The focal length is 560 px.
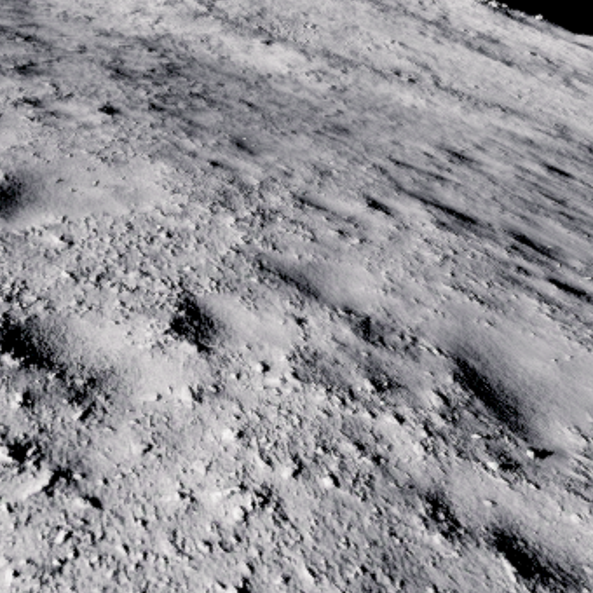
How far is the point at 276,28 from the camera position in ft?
87.9

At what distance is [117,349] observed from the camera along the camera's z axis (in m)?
3.18

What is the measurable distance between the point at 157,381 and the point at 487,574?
188 centimetres

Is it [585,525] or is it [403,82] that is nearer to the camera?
[585,525]

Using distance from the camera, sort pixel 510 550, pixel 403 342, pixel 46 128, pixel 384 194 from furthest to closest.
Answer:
pixel 384 194, pixel 46 128, pixel 403 342, pixel 510 550

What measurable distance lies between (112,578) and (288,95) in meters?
14.2

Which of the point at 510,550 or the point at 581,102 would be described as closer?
the point at 510,550

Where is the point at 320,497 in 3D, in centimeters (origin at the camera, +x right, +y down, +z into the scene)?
(11, 93, 247)

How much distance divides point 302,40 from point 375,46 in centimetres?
436

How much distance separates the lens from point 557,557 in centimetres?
248

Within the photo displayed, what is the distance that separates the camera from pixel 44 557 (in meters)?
1.90

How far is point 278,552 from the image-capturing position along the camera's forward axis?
2.14 metres

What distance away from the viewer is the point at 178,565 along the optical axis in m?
1.99

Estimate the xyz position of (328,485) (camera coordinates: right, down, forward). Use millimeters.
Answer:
(151, 904, 2550)

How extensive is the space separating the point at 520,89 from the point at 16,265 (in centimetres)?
2748

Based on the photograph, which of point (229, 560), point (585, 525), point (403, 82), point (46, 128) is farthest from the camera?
point (403, 82)

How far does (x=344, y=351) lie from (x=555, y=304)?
271 centimetres

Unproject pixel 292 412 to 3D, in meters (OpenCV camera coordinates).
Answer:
(-0.03, 0.65, 2.99)

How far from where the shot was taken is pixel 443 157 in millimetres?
11974

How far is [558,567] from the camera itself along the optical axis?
242 centimetres

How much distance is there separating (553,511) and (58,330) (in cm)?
288

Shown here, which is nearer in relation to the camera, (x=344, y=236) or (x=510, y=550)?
(x=510, y=550)

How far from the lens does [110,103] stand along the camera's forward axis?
28.8 feet
